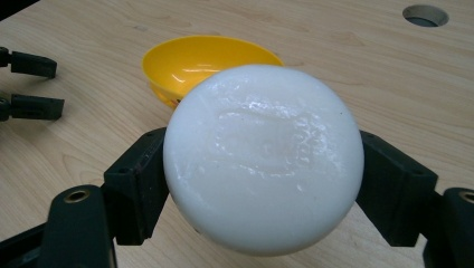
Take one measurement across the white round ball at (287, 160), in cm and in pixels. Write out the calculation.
Physical size: about 6.2 cm
Endpoints: (163, 160), (363, 160)
Size in the image = 363 - 163 = 200 px
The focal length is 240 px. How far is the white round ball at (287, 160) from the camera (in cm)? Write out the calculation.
Distance from the camera = focal length * physical size / size in the image = 240 * 6.2 / 200 = 7.4 cm
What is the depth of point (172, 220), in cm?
18.6
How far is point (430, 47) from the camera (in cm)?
26.5
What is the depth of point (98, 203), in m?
0.060
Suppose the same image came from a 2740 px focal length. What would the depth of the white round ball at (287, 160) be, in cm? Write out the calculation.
Distance from the camera = focal length * physical size / size in the image = 2740 * 6.2 / 200 = 84.9 cm
